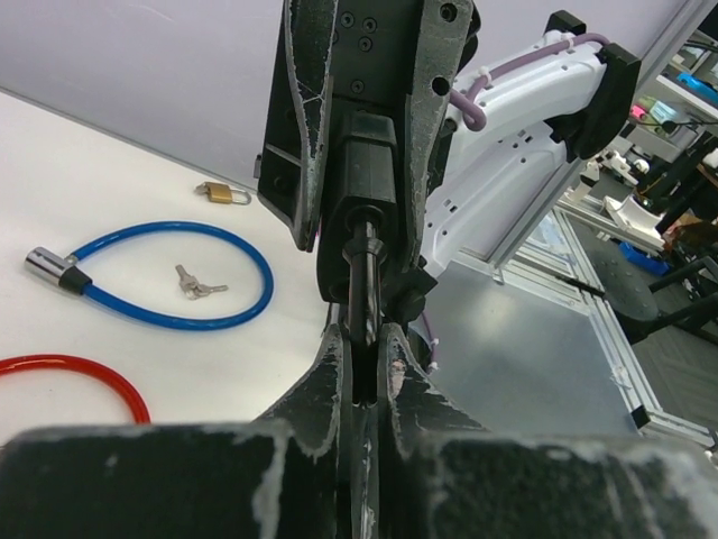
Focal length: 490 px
I wonder if the thin silver metal shaft seen at (362, 275) is further away from the camera than pixel (614, 221).
a) No b) Yes
a)

Give the depth of pixel (269, 182) relative to the camera.
a) 8.3 inches b) 15.9 inches c) 30.6 inches d) 58.8 inches
a)

If I'm looking through this camera, how far away is pixel (458, 190)?
a) 11.5 inches b) 19.8 inches
b)

